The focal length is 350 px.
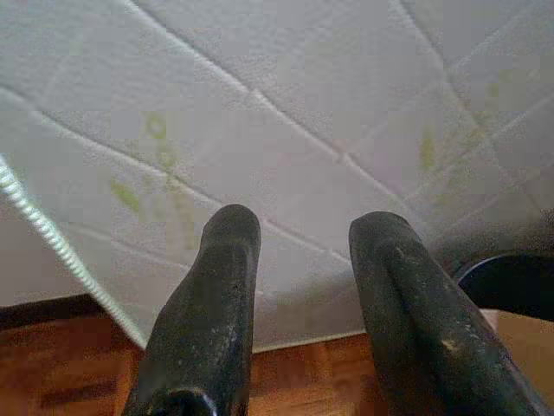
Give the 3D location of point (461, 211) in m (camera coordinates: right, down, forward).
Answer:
(0.235, 0.002, 0.447)

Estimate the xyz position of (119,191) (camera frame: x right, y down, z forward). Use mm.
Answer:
(-142, -16, 312)

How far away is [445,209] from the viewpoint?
435 mm

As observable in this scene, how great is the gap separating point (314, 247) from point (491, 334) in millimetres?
381

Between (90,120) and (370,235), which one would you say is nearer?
(370,235)

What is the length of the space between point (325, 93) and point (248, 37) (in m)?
0.08

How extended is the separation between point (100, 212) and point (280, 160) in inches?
6.88

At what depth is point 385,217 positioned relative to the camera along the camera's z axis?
0.09 meters

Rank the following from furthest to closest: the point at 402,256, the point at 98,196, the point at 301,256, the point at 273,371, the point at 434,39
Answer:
the point at 273,371
the point at 301,256
the point at 98,196
the point at 434,39
the point at 402,256

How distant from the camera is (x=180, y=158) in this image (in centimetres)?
29.8

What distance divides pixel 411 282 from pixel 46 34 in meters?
0.26

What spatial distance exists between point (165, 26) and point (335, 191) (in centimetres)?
21.9

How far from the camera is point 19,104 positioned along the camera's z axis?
9.50 inches

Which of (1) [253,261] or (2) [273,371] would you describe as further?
(2) [273,371]

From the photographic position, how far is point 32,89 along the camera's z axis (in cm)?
23.6

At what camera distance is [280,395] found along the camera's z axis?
25.16 inches

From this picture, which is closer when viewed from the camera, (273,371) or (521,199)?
(521,199)

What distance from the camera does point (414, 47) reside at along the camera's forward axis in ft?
0.87

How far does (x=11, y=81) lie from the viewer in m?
0.23

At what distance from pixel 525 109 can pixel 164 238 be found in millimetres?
384

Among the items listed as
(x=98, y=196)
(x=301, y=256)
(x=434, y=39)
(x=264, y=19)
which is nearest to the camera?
(x=264, y=19)

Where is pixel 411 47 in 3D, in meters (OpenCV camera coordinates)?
(0.101, -0.124, 0.265)

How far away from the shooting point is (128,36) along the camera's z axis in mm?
223
